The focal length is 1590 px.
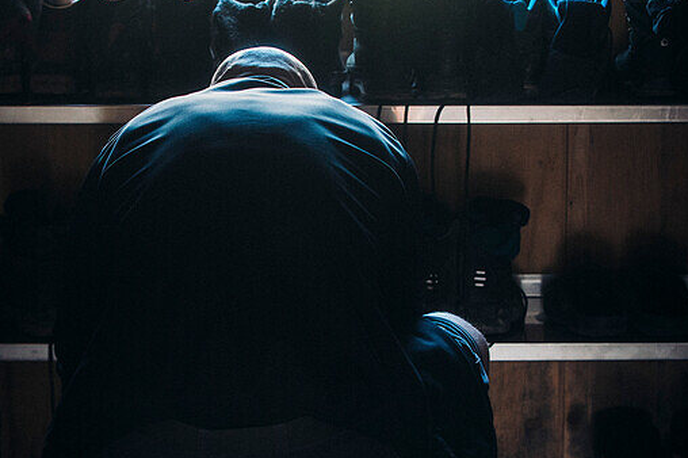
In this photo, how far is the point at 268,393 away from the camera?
241cm

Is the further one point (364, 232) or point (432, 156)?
point (432, 156)

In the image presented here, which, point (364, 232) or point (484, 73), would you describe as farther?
point (484, 73)

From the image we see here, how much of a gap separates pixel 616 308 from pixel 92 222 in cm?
143

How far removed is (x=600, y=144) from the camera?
12.7 feet

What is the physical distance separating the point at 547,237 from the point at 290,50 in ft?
2.81

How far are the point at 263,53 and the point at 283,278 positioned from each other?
79 centimetres

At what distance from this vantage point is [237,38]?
3459 millimetres

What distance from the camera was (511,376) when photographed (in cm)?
396

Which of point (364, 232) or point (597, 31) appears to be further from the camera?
point (597, 31)

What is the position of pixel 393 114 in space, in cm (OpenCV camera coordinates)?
(11, -25, 347)

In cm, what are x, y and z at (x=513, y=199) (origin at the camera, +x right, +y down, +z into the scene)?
(41, -7, 384)

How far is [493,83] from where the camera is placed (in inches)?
138

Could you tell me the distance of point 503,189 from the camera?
3.88 m

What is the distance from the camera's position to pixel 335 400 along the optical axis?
2432mm

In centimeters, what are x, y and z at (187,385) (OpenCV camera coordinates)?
(-24, 24, 241)

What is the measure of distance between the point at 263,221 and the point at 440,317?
1.51 ft

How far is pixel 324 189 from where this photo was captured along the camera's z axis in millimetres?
2486

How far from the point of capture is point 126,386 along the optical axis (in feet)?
7.99

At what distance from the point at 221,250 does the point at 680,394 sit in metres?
1.88

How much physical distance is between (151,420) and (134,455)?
111 millimetres
